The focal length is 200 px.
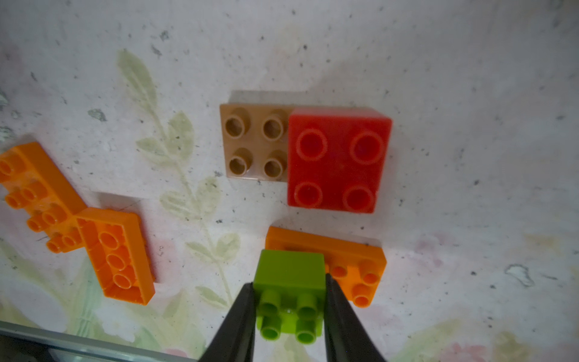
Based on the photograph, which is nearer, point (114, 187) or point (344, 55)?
point (344, 55)

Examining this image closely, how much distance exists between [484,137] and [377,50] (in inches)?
2.23

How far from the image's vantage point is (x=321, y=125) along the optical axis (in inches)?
2.45

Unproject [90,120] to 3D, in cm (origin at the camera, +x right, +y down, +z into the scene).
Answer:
(-10.4, -2.8, 10.7)

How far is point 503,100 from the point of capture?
0.258 ft

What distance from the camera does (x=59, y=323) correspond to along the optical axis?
0.633ft

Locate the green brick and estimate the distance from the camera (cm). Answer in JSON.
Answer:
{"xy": [290, 269], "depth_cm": 9.5}

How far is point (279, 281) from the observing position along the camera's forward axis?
0.09 meters

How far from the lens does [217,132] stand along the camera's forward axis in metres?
0.10

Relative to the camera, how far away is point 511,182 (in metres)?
0.09

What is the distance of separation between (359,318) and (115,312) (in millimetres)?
200

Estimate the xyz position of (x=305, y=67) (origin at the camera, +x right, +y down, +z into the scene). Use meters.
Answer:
(0.008, -0.042, 0.084)

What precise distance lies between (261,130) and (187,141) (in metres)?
0.04

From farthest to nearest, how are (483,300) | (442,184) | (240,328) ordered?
1. (483,300)
2. (442,184)
3. (240,328)

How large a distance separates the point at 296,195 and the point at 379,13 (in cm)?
6.9

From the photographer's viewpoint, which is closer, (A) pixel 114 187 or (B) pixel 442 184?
(B) pixel 442 184

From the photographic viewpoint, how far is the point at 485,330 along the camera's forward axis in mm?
124

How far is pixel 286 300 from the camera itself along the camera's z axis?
0.09 meters

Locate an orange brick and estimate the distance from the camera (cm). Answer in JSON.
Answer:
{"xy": [353, 250], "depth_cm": 10.7}
